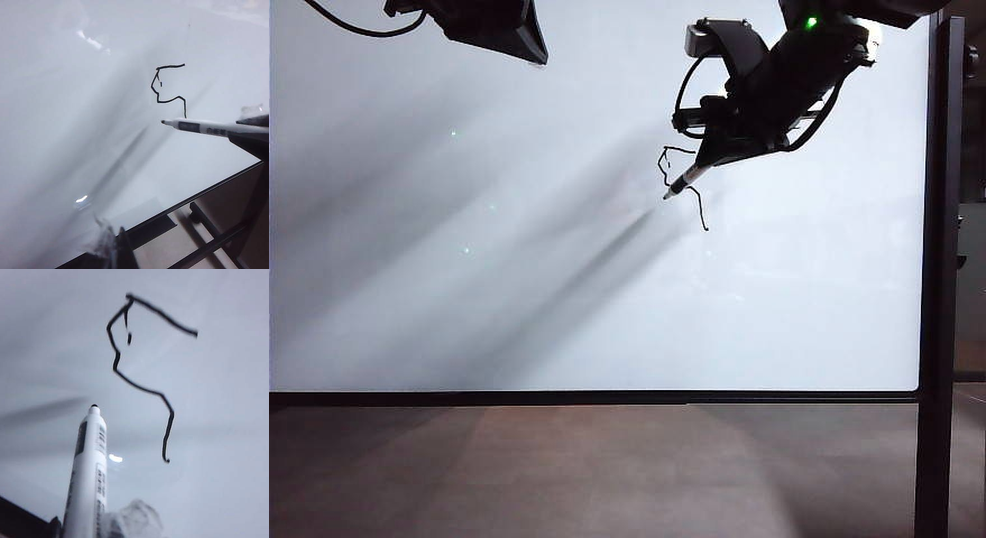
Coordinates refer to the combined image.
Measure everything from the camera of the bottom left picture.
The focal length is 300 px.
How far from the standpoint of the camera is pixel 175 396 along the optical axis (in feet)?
0.585

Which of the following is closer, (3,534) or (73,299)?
(73,299)

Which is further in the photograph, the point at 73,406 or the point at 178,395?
the point at 73,406

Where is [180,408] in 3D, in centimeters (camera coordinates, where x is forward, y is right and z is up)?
(18.2, 2.8, -0.3)

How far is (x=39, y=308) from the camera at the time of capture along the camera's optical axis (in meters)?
0.174

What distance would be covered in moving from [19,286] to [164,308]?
87 mm

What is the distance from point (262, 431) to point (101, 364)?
101 millimetres

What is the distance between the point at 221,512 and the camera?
0.229 metres

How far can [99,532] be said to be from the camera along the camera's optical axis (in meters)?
0.089

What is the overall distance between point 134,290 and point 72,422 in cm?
11.7

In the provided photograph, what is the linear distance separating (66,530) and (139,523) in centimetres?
2.2

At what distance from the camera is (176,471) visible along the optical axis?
21.9 cm

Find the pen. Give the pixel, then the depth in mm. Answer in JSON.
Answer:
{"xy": [86, 488], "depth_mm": 108}

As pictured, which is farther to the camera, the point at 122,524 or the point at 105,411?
the point at 105,411

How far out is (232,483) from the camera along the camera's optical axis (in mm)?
206

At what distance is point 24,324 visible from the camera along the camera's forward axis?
185 millimetres

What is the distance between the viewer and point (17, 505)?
36.9 cm

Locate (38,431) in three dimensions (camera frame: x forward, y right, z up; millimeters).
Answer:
(253, -83, -24)
